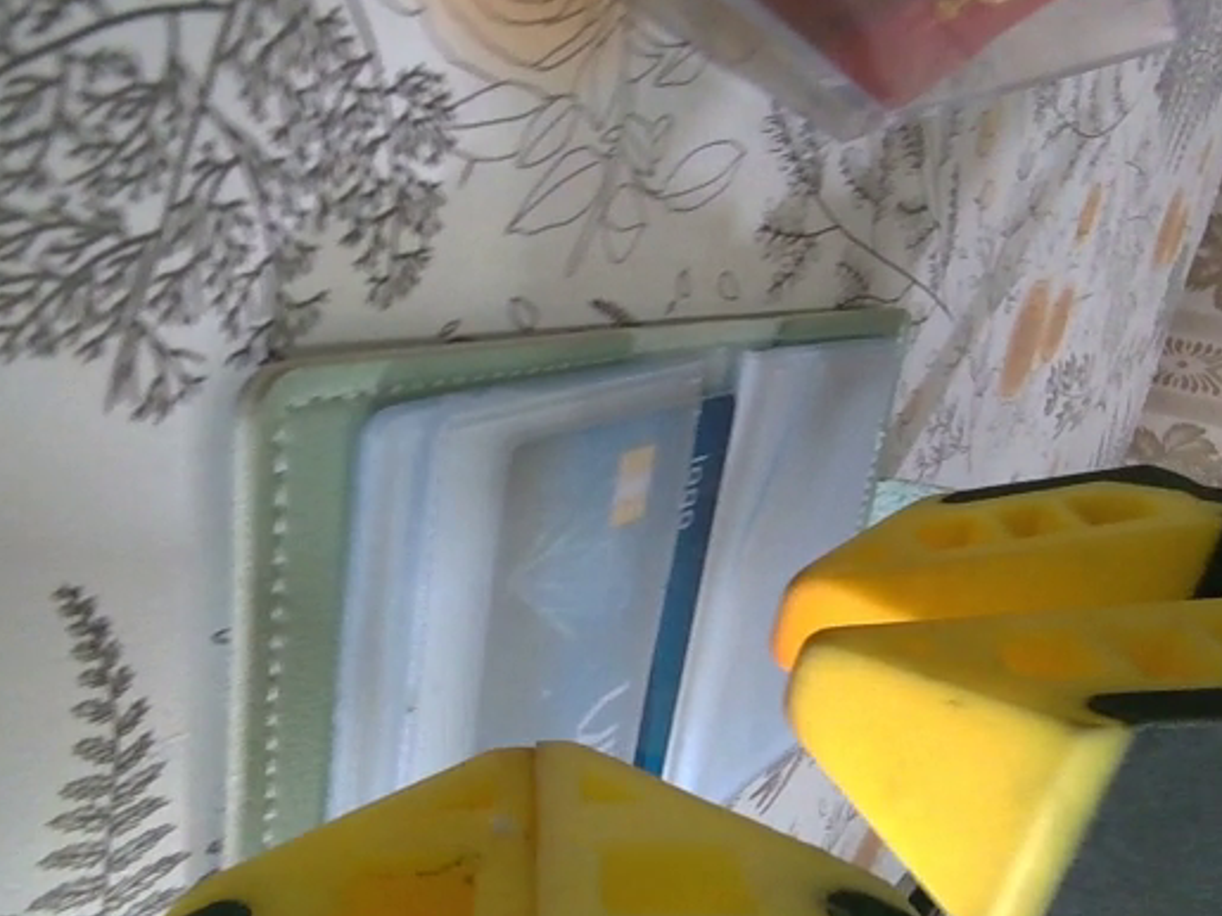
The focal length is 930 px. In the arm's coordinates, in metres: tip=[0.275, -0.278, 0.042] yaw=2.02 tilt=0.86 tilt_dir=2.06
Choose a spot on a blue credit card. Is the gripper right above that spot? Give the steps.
Blue credit card: at (715, 423)
Spot straight below the gripper: (378, 694)
Error right in the picture: about 0.069 m
Error up in the picture: about 0.014 m
Picture right, in the arm's axes = (cos(yaw), sin(yaw)) = (cos(2.02), sin(2.02)) = (-0.434, 0.901)
Picture up, in the arm's axes = (-sin(yaw), cos(yaw)) = (-0.901, -0.434)
Move = error right * picture right + error up * picture up = 0.069 * (-0.434, 0.901) + 0.014 * (-0.901, -0.434) = (-0.043, 0.056) m
New position = tip + move = (0.275, -0.278) + (-0.043, 0.056) = (0.232, -0.222) m
Distance to move = sqrt((-0.043)^2 + 0.056^2) = 0.071 m
Lined up (within 0.02 m)? 0.071 >= 0.02, so no
